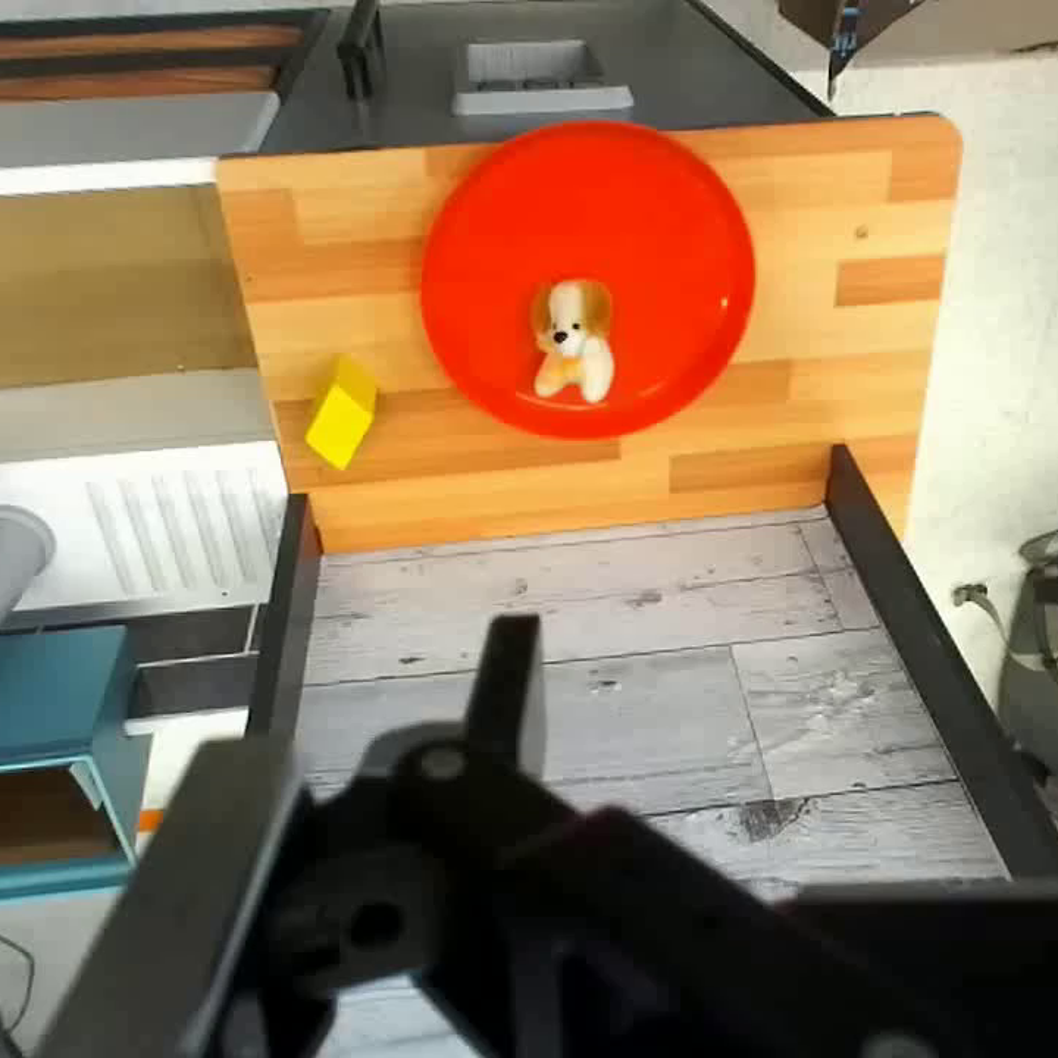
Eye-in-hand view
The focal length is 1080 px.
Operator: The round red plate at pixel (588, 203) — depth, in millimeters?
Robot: I'd say 572 millimeters.
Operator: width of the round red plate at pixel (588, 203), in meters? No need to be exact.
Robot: That'd be about 0.18 meters.
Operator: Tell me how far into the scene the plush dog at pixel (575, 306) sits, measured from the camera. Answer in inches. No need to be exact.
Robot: Close to 22 inches.
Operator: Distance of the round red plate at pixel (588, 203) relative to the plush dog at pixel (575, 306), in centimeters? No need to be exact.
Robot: Around 6 centimeters.
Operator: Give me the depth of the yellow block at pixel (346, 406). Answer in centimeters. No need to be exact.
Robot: It's roughly 58 centimeters from the lens.
